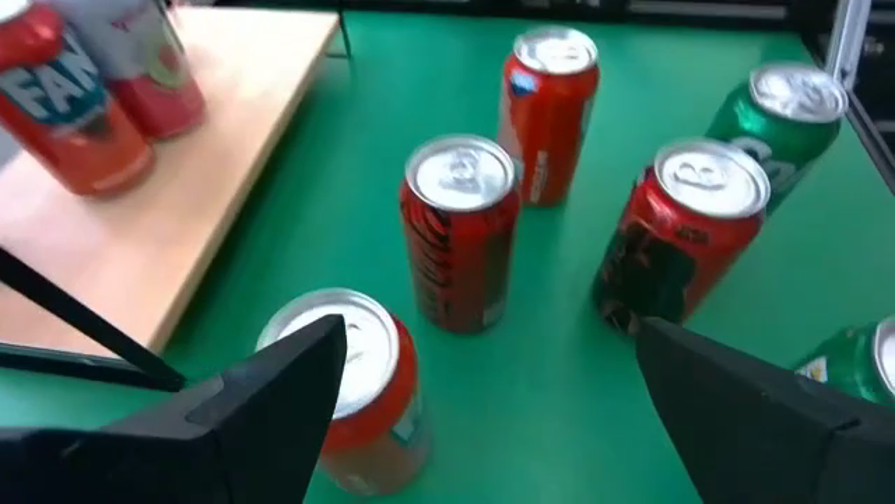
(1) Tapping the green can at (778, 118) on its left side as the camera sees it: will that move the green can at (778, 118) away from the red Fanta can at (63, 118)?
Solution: yes
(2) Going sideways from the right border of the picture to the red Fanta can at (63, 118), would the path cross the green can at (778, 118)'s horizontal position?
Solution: yes
